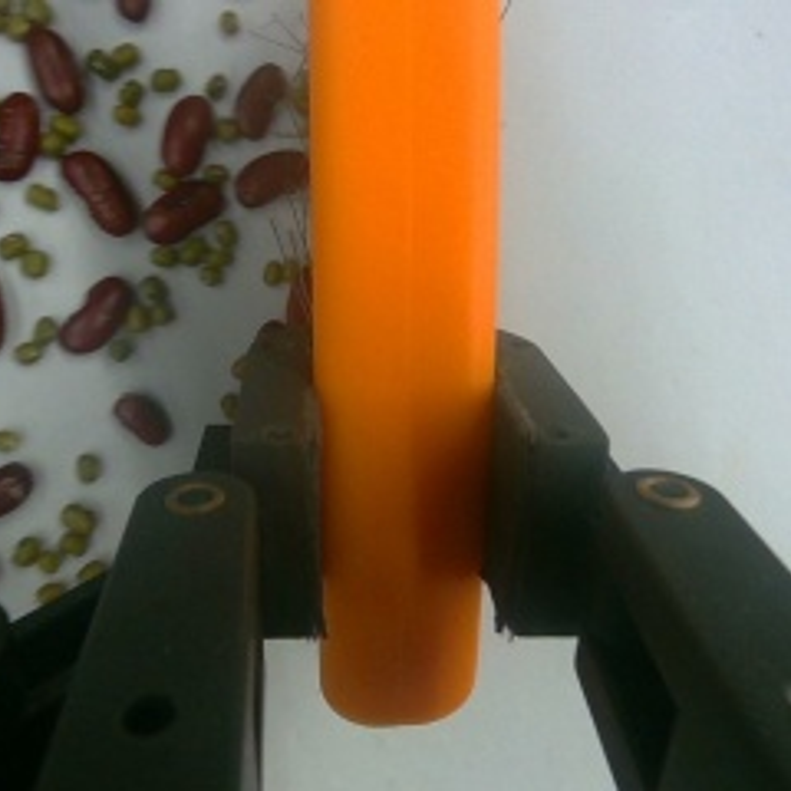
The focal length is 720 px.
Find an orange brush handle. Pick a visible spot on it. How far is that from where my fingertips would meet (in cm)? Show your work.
Where the fingertips would meet: at (391, 437), depth ~ 11.2 cm
Orange brush handle: at (407, 57), depth ~ 6.7 cm
Forward = object depth - fingertip depth = 6.7 - 11.2 = -4.5 cm
Right of the fingertips ~ -0.2 cm
Down from the fingertips ~ -3.8 cm
Straight-line distance = sqrt(forward**2 + right**2 + down**2) = sqrt((-4.5)**2 + (-0.2)**2 + (-3.8)**2) = 5.9 cm
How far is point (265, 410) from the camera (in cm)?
7.2
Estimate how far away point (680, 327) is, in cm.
19.4
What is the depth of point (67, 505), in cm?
13.1
